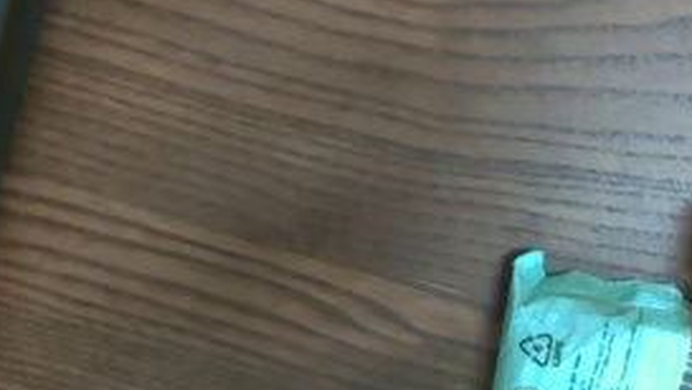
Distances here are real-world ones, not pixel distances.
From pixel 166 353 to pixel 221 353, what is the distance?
0.02 meters

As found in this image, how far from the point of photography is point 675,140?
236mm

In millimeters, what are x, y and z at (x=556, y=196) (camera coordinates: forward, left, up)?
(242, -63, 0)

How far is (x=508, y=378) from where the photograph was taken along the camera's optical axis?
0.739 ft

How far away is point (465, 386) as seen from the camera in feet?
0.81

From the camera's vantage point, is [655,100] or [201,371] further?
[201,371]

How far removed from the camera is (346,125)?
0.833 ft

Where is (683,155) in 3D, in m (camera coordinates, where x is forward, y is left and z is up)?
(0.236, -0.100, 0.012)

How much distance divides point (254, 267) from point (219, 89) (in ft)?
0.18

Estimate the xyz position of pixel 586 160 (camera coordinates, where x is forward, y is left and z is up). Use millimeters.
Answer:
(241, -72, 10)

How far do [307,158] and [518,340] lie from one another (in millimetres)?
84

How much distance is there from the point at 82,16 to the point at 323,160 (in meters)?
0.09

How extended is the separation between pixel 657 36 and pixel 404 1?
7.6 cm

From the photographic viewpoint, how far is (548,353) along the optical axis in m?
0.22

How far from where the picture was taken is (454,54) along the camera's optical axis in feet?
0.81

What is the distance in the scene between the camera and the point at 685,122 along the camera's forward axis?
23.6 centimetres

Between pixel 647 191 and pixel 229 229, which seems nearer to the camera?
pixel 647 191

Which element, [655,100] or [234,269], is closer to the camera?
[655,100]

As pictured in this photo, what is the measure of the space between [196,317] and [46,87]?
0.280ft

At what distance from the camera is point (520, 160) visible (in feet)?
0.80

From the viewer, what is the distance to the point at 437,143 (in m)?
0.25
